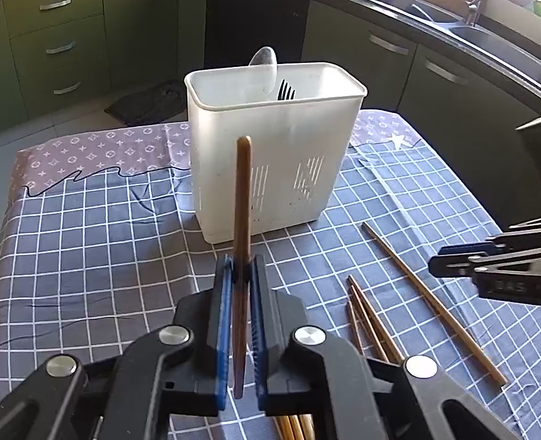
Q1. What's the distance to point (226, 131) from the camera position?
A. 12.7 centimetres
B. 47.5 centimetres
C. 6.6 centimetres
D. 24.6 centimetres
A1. D

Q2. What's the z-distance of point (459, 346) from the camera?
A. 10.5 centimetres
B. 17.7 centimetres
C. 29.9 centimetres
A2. C

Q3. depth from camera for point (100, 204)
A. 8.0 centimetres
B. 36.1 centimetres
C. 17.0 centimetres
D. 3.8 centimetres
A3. B

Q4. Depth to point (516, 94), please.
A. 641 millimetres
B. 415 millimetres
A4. A

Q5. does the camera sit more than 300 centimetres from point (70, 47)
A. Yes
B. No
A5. B

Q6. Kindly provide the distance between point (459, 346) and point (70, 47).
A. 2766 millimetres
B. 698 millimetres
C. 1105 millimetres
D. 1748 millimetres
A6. D

